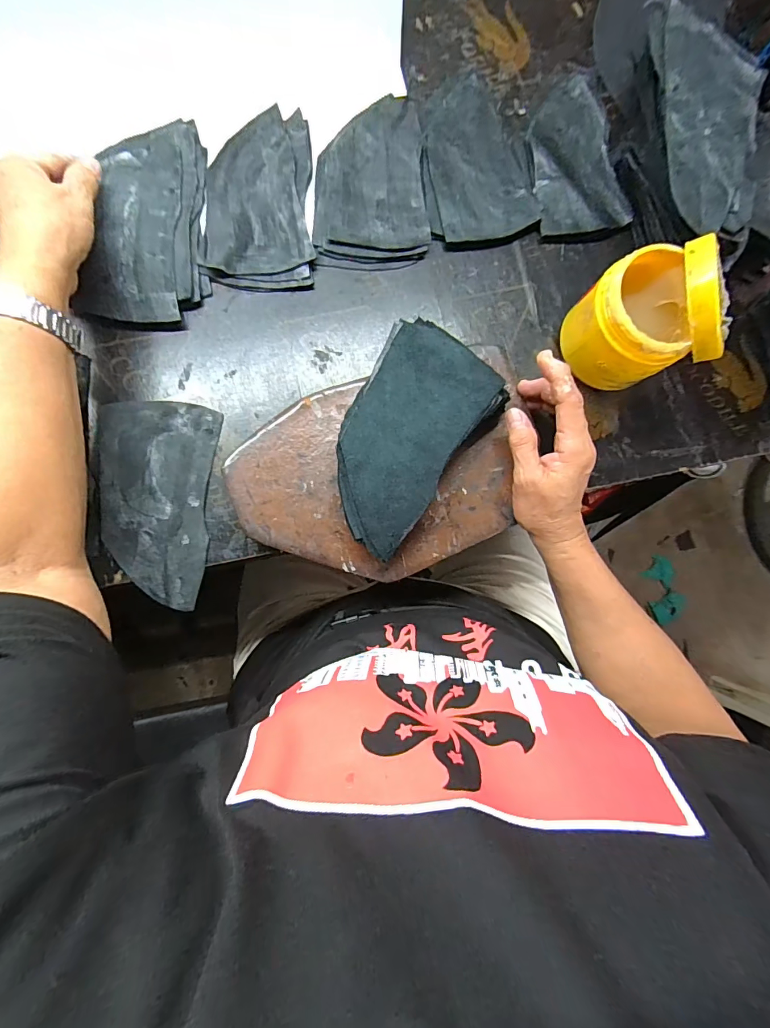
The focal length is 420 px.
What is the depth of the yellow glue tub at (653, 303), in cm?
35.8
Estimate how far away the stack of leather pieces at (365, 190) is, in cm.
39.8
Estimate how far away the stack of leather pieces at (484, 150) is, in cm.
41.5
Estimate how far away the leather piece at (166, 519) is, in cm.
36.0
